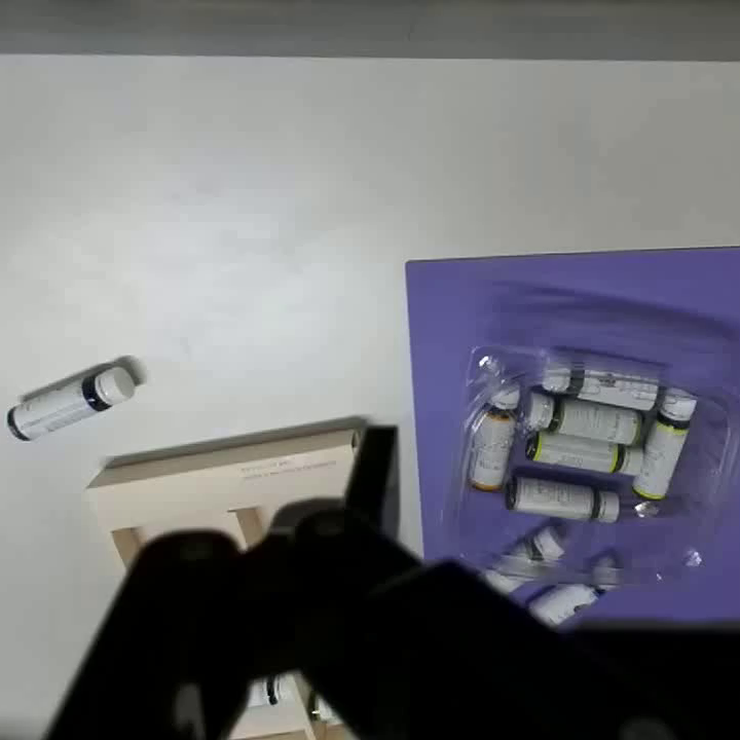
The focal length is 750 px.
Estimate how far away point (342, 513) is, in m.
0.119
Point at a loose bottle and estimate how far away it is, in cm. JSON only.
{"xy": [71, 402], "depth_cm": 47.4}
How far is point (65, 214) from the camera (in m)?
0.444
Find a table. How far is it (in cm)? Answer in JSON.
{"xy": [213, 205], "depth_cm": 44.6}
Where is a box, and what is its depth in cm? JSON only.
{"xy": [213, 488], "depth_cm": 50.1}
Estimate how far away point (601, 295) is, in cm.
48.4
